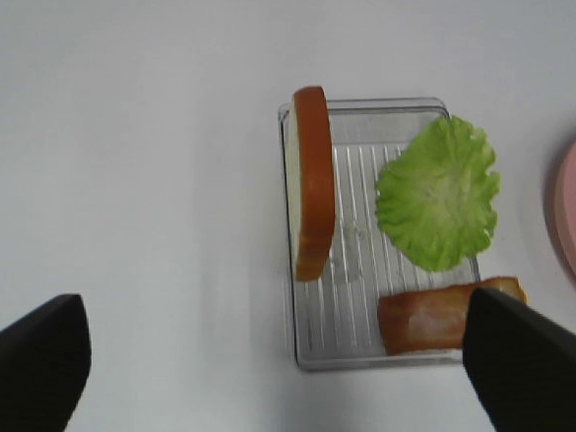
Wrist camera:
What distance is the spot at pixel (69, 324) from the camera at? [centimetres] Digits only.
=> 10.9
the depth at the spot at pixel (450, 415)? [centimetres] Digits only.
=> 36.2
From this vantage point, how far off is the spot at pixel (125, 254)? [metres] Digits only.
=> 0.379
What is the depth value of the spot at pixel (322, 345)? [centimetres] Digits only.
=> 37.0
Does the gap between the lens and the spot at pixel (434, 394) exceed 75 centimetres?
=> No.
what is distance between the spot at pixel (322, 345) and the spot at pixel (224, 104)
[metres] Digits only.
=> 0.219
